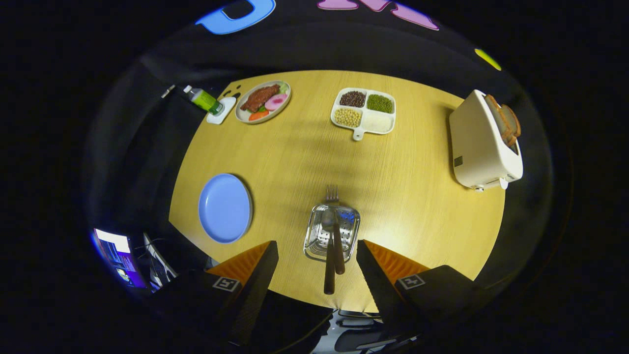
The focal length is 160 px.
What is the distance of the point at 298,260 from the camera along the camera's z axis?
0.322 metres

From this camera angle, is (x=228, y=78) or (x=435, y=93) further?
(x=228, y=78)

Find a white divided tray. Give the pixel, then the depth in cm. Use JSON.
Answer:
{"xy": [364, 115], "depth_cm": 34.9}

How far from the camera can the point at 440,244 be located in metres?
0.249

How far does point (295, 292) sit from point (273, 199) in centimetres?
27.4

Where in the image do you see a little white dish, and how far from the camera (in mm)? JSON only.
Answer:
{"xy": [220, 111], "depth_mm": 489}

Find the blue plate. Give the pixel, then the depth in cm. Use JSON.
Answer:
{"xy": [225, 208], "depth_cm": 39.0}

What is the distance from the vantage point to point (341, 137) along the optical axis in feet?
1.192

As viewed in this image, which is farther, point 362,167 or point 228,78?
point 228,78

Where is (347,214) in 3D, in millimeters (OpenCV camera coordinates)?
(42, 50, 225)

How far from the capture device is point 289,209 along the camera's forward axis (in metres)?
0.354

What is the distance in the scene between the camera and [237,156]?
42.6 centimetres

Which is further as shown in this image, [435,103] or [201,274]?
[435,103]

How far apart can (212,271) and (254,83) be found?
737mm

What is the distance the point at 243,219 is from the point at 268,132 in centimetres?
27.9

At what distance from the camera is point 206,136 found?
1.622ft

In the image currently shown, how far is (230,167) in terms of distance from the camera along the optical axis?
423 millimetres

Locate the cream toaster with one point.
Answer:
(484, 147)

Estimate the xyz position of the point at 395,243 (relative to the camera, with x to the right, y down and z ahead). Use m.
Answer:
(0.155, 0.137, 0.279)

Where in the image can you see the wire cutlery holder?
[315,235]

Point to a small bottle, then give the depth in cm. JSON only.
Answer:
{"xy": [202, 99], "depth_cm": 38.2}

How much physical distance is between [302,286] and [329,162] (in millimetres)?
340

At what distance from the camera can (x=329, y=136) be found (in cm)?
37.3
